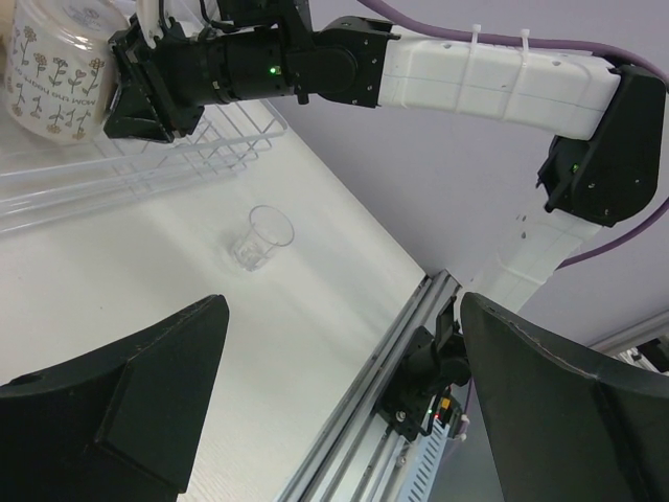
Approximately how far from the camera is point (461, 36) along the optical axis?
33.0cm

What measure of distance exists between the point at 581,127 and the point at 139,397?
0.363 meters

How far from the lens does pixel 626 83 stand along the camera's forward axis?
0.301 meters

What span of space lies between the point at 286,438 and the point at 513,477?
1.235 ft

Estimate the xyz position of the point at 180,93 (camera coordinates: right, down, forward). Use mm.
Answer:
(-144, -142, 365)

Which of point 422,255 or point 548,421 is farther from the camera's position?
point 422,255

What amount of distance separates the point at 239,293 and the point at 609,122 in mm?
417

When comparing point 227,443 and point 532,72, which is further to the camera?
point 227,443

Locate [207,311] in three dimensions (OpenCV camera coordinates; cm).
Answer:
(-4.2, 1.9, 12.9)

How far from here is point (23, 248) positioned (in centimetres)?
38.5

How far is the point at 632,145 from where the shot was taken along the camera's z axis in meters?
0.319

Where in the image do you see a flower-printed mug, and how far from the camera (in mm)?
[47, 73], 351 mm

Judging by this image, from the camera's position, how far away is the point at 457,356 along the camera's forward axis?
20.21 inches

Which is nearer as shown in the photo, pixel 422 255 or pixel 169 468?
pixel 169 468

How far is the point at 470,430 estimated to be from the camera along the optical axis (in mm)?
624

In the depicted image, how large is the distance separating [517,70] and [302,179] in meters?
0.474

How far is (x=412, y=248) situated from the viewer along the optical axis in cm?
86.9

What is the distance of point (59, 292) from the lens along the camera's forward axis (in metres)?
0.383
